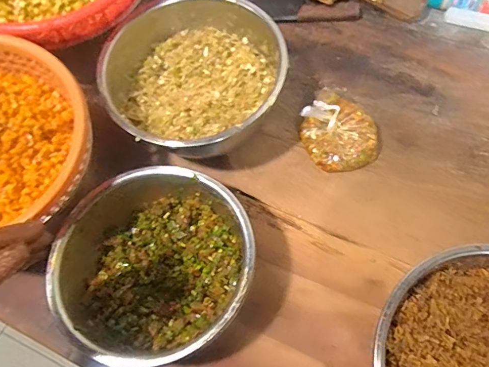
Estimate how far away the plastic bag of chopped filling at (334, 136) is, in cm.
63.7
